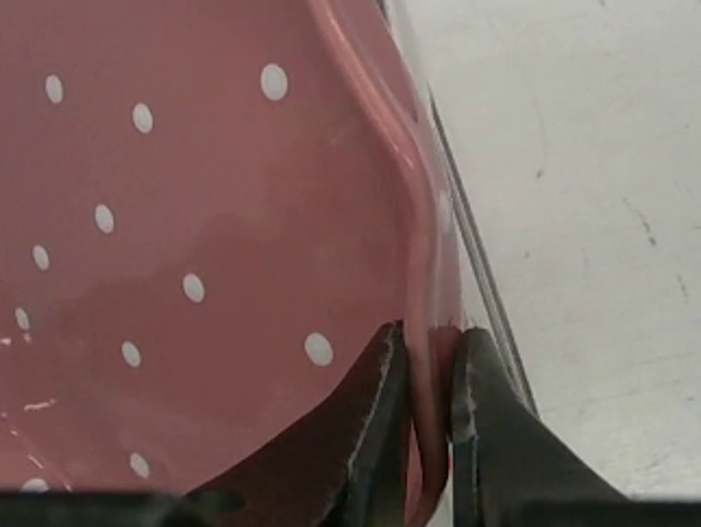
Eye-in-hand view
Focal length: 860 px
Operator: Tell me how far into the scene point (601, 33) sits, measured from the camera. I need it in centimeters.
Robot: 51 cm, roughly.
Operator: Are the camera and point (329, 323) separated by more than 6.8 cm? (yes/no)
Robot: Yes.
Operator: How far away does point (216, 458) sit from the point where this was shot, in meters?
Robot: I'd say 0.18 m.
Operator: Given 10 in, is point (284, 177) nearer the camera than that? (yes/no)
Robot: Yes.
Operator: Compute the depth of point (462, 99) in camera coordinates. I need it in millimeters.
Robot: Depth: 506 mm.
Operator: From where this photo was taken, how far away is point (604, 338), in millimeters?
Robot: The camera is 432 mm from point (604, 338).
